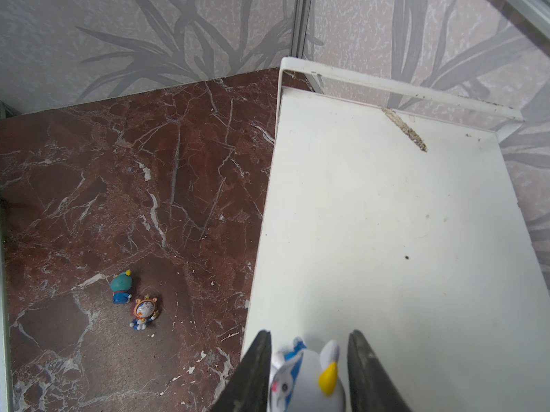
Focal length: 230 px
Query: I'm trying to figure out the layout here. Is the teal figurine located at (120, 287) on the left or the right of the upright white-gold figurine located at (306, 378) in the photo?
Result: Left.
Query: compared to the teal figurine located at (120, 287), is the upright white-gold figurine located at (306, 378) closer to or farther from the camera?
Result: Closer.
